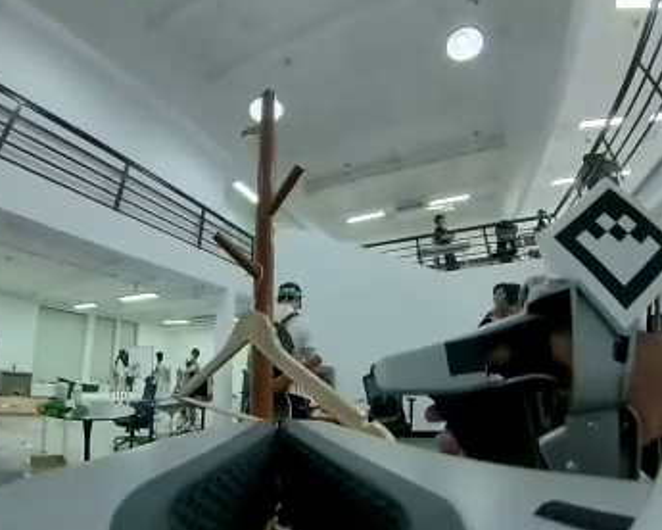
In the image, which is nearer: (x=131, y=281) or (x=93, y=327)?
(x=131, y=281)

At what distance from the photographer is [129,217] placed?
3.36 metres

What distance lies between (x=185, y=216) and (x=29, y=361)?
20.063 feet

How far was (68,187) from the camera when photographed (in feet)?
8.45

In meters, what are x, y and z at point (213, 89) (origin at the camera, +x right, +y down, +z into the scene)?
(-2.130, -3.445, 4.841)

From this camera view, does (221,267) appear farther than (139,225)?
Yes

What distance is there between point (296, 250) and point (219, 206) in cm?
186.9

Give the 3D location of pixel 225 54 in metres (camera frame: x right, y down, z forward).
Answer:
(-1.707, -3.754, 4.284)

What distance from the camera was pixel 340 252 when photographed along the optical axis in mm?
5458

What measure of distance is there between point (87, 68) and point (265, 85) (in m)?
3.13

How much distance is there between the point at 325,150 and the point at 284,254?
2860mm

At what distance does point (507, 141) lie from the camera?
6618mm

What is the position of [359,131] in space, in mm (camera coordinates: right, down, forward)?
(700, -2986, 6299)

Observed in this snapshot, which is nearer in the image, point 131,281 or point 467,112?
point 131,281

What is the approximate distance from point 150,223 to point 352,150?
192.76 inches

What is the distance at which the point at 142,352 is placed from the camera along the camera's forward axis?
21.083 ft

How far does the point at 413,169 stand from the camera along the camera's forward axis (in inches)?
296.59

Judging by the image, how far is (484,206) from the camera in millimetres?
9170

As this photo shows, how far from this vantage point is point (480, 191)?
27.684ft

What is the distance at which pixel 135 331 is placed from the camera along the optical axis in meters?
6.90

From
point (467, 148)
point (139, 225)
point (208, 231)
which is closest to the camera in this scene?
point (139, 225)

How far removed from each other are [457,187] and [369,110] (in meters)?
3.88

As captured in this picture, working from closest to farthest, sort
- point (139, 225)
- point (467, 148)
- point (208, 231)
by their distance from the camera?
point (139, 225)
point (208, 231)
point (467, 148)
